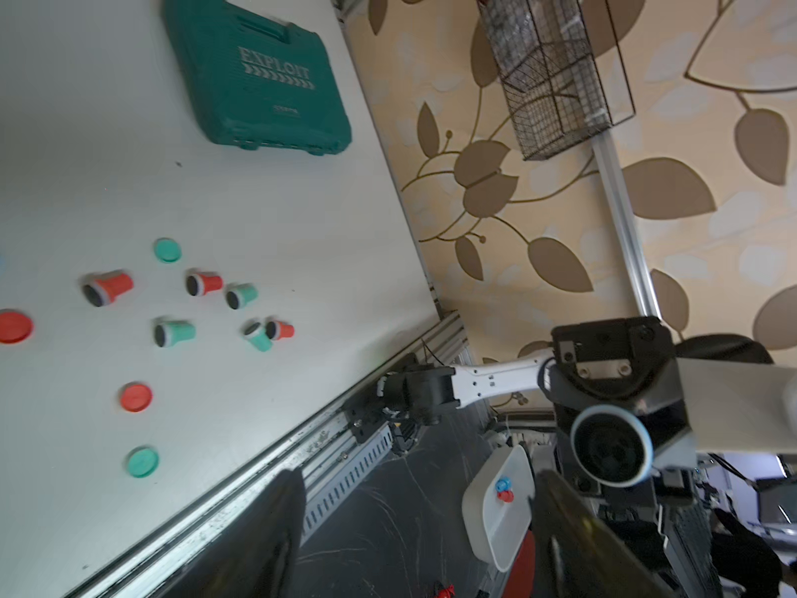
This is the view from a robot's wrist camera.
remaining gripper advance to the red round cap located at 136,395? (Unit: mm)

Approximately 208 mm.

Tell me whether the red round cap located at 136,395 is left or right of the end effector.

Confirmed: left.

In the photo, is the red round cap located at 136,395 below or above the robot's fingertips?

The red round cap located at 136,395 appears above the robot's fingertips in the photo.

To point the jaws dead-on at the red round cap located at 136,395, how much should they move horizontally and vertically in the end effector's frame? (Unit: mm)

It's 298 mm left and 156 mm down in the gripper's frame.

